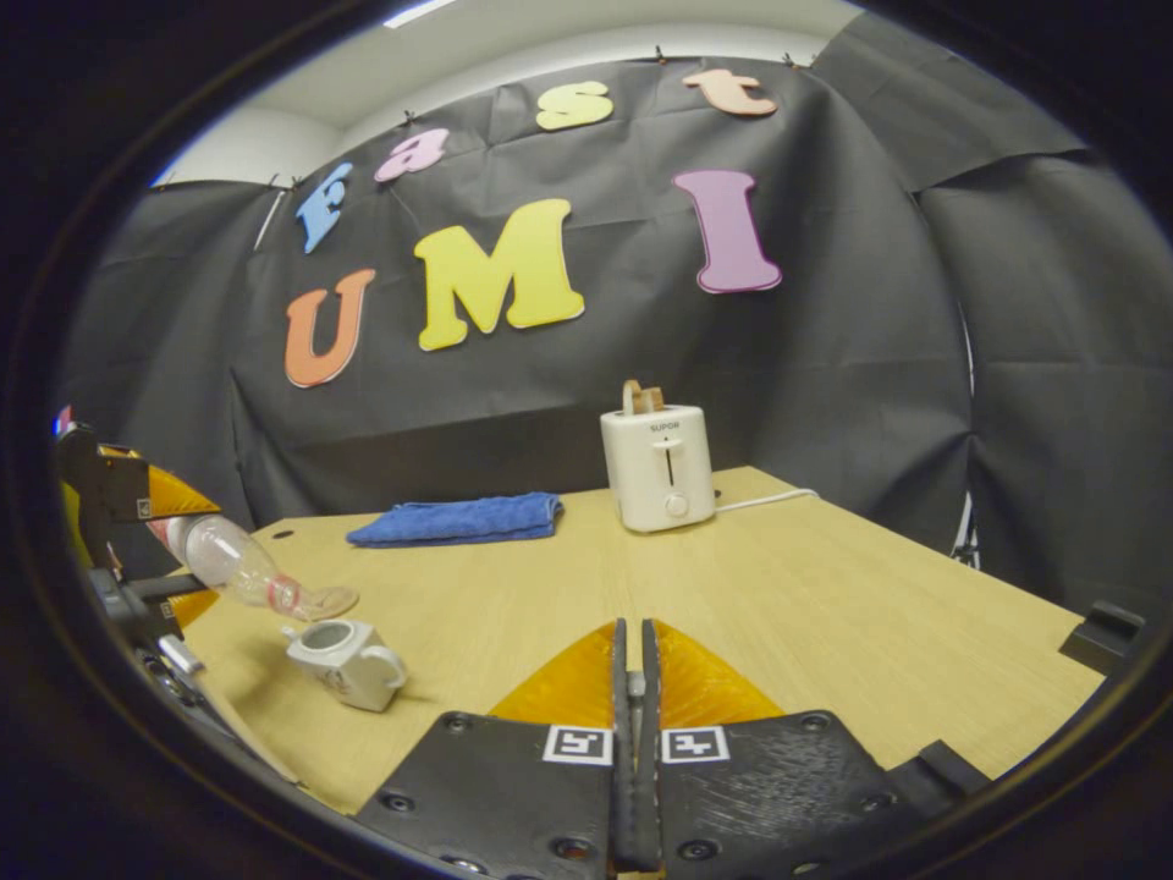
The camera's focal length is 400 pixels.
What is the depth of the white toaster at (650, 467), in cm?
51.4
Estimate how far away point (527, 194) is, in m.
0.656
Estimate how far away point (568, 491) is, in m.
0.797
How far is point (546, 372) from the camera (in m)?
0.735
